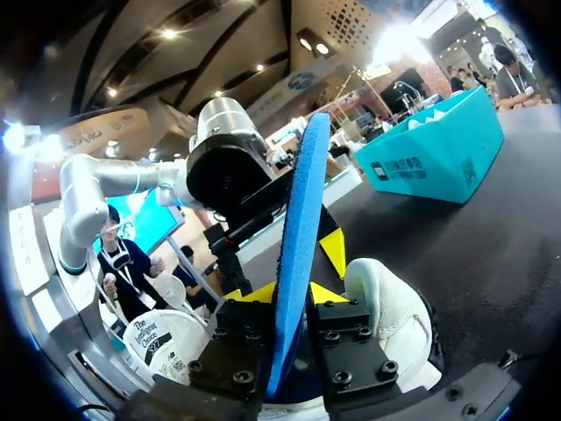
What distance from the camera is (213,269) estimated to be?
70.01 inches

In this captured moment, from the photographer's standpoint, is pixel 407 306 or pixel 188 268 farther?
pixel 188 268

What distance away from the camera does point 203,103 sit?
4717 millimetres

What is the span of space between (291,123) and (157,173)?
6.427 metres

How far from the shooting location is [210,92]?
449.4 cm

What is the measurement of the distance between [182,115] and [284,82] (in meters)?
3.637

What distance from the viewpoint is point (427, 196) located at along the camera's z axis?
11.83 inches

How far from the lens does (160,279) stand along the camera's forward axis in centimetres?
123.9

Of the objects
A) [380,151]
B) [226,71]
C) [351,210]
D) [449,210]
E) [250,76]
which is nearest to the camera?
[449,210]

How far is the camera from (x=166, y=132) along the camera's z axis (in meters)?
3.631

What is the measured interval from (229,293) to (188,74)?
5.807 meters

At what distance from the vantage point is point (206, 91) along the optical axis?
14.265 ft

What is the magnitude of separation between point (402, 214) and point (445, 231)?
130 mm

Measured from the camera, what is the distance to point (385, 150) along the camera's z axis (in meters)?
0.355

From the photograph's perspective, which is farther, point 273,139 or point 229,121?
point 273,139

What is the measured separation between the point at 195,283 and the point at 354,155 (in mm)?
2153

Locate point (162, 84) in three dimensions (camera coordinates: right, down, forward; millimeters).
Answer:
(-3437, -3446, 2979)

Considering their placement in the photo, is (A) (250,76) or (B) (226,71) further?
(A) (250,76)

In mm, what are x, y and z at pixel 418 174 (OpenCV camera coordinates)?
(242, -79, 291)

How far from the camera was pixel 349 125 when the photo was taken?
5614 mm

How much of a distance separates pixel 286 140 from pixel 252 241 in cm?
571.1

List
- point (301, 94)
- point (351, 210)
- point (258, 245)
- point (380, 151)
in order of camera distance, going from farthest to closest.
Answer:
point (301, 94), point (258, 245), point (351, 210), point (380, 151)

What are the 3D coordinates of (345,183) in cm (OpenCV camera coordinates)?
(36.7, -22.4, 124.4)
